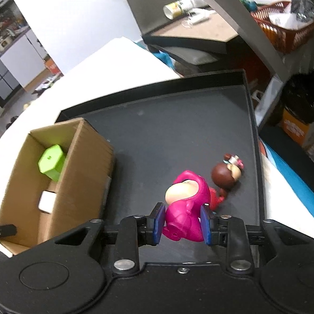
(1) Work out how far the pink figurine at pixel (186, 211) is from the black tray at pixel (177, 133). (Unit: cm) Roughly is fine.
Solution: Roughly 20cm in a straight line.
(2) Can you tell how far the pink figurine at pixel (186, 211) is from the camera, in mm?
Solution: Approximately 130mm.
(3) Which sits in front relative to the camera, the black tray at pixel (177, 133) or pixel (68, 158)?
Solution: It looks like pixel (68, 158) is nearer.
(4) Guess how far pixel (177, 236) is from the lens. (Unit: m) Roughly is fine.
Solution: About 0.13m from the camera.
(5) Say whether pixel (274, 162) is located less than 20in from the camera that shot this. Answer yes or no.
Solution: Yes.
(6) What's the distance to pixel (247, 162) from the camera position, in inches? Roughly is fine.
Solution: Maybe 10in.
